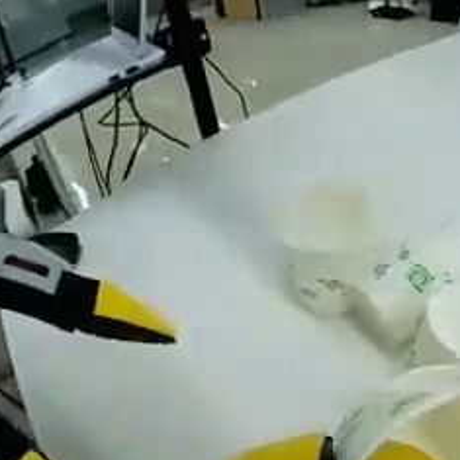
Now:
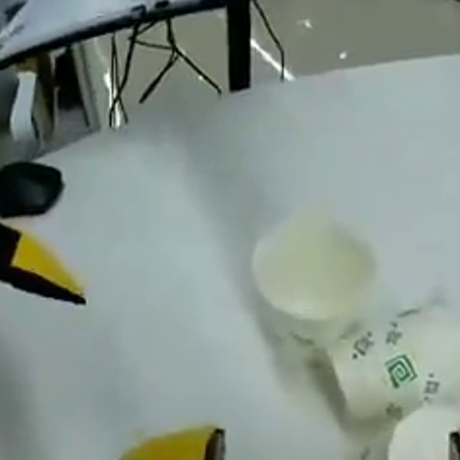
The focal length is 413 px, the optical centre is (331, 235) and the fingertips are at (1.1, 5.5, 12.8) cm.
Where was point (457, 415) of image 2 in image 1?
out of view
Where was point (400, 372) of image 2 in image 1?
[419, 279]
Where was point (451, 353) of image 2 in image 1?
[458, 253]
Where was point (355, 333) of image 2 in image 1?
[374, 261]
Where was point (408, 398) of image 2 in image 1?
[432, 291]
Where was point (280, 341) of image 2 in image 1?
[314, 296]
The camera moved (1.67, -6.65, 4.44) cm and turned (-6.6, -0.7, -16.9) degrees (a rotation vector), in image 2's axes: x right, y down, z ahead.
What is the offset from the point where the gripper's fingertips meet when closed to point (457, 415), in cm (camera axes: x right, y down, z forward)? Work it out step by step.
Same point in image 1: out of view, so can't triangulate
Depth ~ 19.1 cm
Right of the camera ~ 6.4 cm
Down from the camera ~ 9.3 cm
Offset = (right, down, depth) - fingertips = (6.4, 9.3, 19.1) - (1.1, 5.5, 12.8) = (5.3, 3.8, 6.3) cm
Between the fingers? no
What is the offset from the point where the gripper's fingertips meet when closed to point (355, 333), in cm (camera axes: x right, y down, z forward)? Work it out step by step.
Same point in image 1: (374, 261)
Lens distortion: small
With the camera's turn undone = (374, 261) rotated by (6.6, 0.7, 16.9) degrees = (376, 226)
Disparity in y = 226 - 333 = -107 px
Pixels from centre = 226 - 235 = -9 px
Depth = (focal length * move down - pixels from centre * move ahead) / disparity = (413 * (-6.65) - (-9) * 4.44) / (-107) = (-2746.45 - (-39.96)) / (-107) = -2706.49 / (-107) = 25.3 cm
Right of the camera ~ 1.5 cm
Down from the camera ~ 6.2 cm
Offset = (right, down, depth) - fingertips = (1.5, 6.2, 25.3) - (1.1, 5.5, 12.8) = (0.4, 0.7, 12.5) cm
Between the fingers? no
